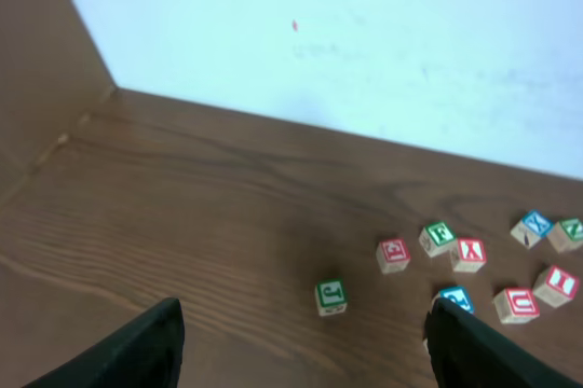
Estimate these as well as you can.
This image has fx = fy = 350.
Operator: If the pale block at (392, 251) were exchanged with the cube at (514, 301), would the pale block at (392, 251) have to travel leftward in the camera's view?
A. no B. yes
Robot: A
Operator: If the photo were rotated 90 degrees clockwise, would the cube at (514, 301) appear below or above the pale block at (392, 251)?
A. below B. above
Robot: A
